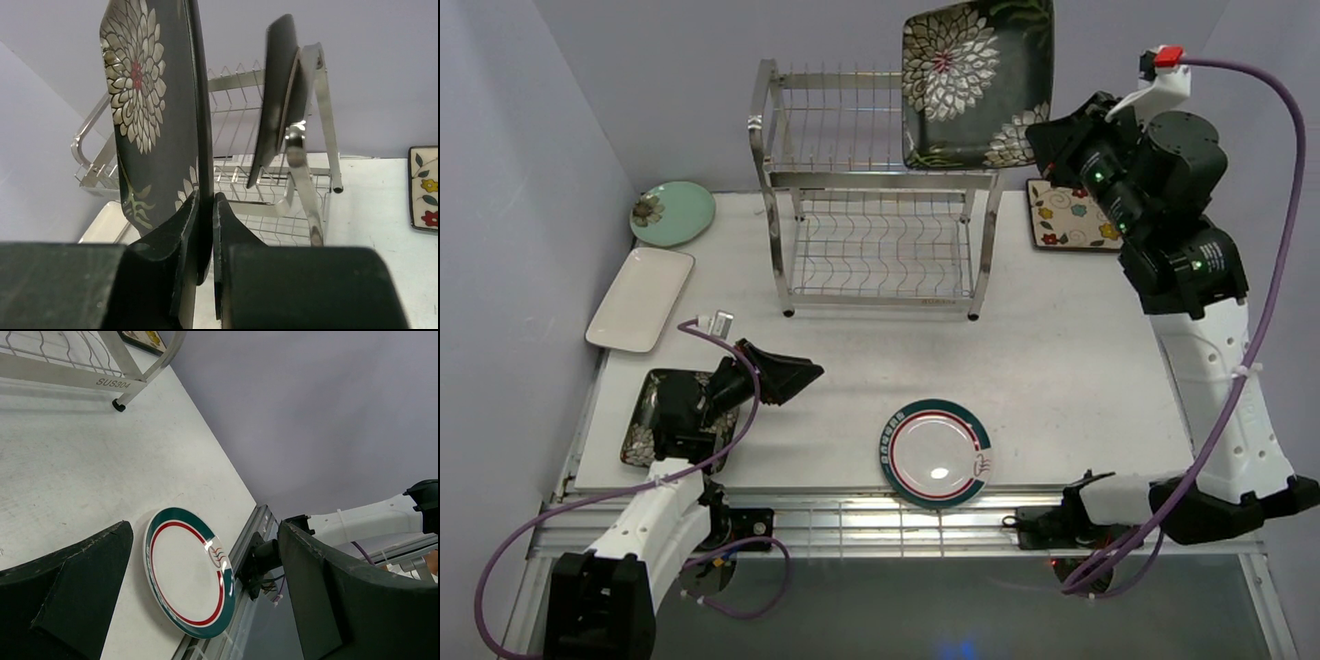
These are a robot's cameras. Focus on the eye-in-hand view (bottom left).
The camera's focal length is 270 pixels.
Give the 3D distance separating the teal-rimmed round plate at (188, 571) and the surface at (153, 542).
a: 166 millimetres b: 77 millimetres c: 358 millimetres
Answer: b
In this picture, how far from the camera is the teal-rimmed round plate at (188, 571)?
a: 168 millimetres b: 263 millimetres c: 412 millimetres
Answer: c
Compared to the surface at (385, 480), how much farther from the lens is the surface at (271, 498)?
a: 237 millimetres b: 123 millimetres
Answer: b
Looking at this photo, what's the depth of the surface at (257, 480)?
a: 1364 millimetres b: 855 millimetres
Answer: b
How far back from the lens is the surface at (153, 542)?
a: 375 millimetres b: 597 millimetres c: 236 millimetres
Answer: a
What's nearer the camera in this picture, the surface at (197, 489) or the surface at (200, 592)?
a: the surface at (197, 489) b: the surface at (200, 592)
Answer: b
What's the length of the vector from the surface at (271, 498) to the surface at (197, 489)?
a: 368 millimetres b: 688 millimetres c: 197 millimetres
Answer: a
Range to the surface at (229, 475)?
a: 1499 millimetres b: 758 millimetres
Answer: b
